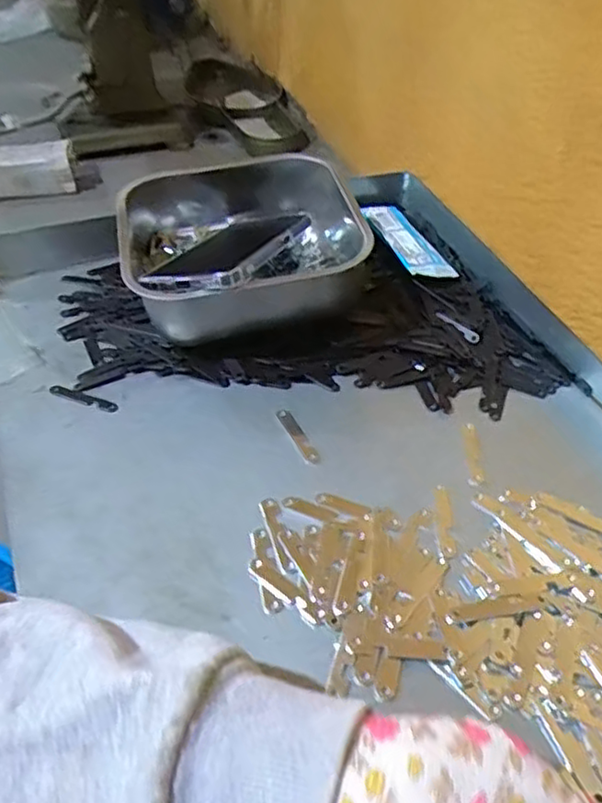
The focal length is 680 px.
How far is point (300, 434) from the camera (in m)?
0.45
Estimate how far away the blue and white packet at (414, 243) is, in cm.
60.1
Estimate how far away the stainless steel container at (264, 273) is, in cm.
54.7
